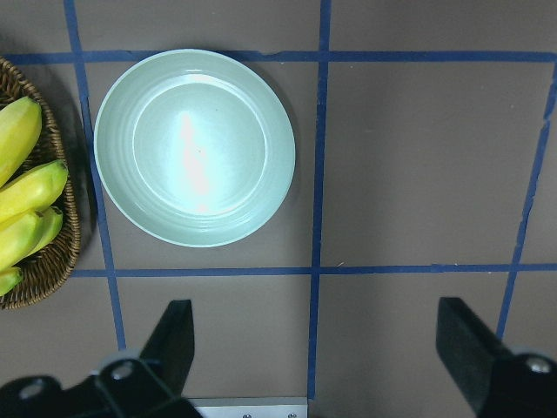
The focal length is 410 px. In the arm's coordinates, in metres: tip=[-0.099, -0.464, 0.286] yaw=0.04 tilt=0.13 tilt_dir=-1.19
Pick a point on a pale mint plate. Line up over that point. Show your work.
Pale mint plate: pixel (194, 146)
Where the gripper would land: (290, 160)
Gap right in the picture ≈ -0.098 m
Gap up in the picture ≈ 0.015 m
Picture right, in the arm's axes = (cos(yaw), sin(yaw)) = (cos(0.04), sin(0.04)) = (0.999, 0.040)
Picture up, in the arm's axes = (-sin(yaw), cos(yaw)) = (-0.040, 0.999)
Move = gap right × picture right + gap up × picture up = -0.098 × (0.999, 0.040) + 0.015 × (-0.040, 0.999) = (-0.099, 0.011) m
Target = tip + move = (-0.099, -0.464) + (-0.099, 0.011) = (-0.198, -0.453) m
Distance to move = √((-0.099)² + 0.011²) = 0.100 m
Lined up before the move (within 0.02 m)? 0.100 ≥ 0.02, so no
